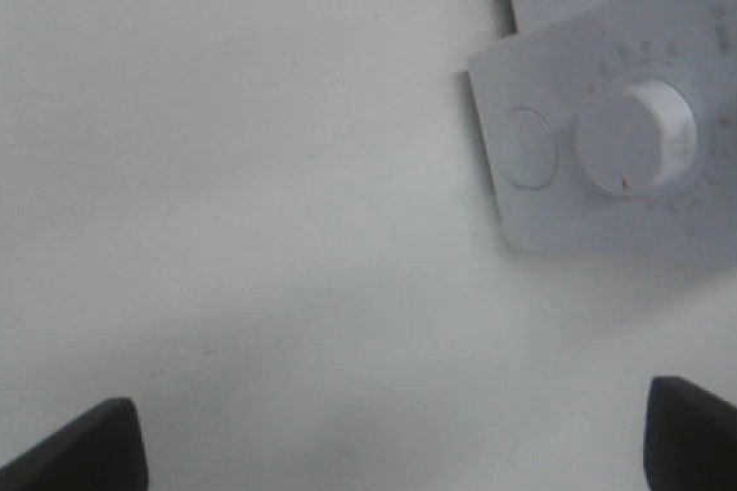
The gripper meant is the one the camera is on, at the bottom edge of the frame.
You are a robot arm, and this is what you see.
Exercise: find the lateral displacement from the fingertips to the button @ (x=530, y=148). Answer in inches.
2.4in right
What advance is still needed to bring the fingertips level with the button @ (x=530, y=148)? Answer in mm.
181mm
